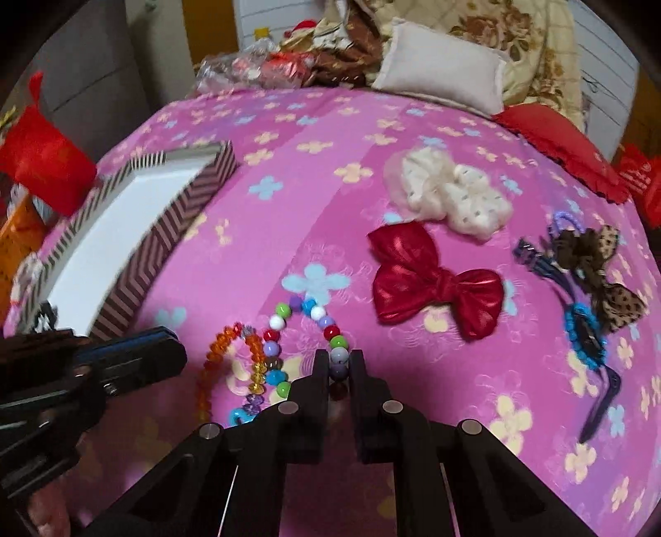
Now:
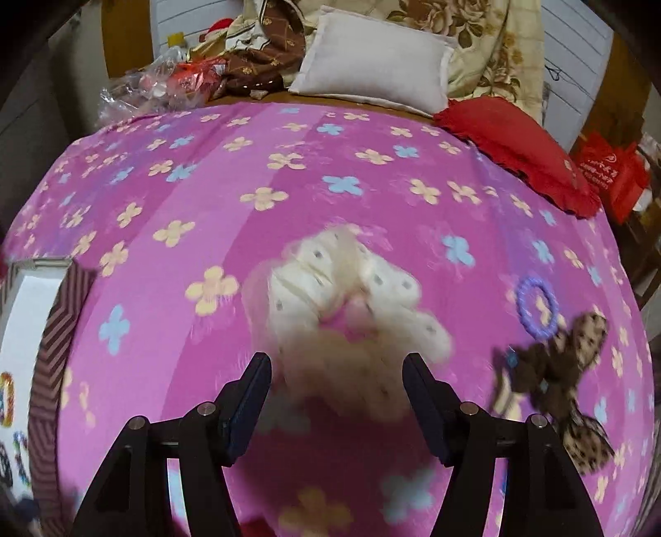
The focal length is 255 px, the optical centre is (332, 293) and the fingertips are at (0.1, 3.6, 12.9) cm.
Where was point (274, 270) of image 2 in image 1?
[405, 156]
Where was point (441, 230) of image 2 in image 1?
[498, 172]
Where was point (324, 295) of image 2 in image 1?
[437, 168]
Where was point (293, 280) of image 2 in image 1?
[420, 159]
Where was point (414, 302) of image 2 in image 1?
[486, 184]
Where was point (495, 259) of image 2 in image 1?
[537, 196]
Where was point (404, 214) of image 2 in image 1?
[474, 161]
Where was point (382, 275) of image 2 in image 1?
[466, 170]
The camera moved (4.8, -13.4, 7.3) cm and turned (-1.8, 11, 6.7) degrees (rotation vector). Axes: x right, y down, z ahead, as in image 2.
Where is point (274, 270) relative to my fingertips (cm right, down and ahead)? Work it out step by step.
Same point in image 1: (405, 156)
Lens distortion: too large to triangulate
Depth by eye ≈ 15.1 cm
Right of the camera = (x - centre x) · depth / focal length = (274 - 332) · 15.1 / 255 = -3.4 cm
Down from the camera = (y - centre y) · depth / focal length = (270 - 293) · 15.1 / 255 = -1.4 cm
Offset = (right, down, depth) - fingertips = (-3.4, -1.4, 15.1) - (0.1, 3.6, 12.9) = (-3.5, -5.0, 2.2) cm
Would the fingertips close on that exact spot? no
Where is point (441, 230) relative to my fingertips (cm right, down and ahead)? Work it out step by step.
Same point in image 1: (498, 172)
Lens distortion: too large to triangulate
Depth by eye ≈ 22.4 cm
Right of the camera ≈ 10.4 cm
Down from the camera ≈ -6.0 cm
Offset = (right, down, depth) - fingertips = (10.4, -6.0, 22.4) - (0.1, 3.6, 12.9) = (10.3, -9.6, 9.5) cm
Would the fingertips close on that exact spot? no
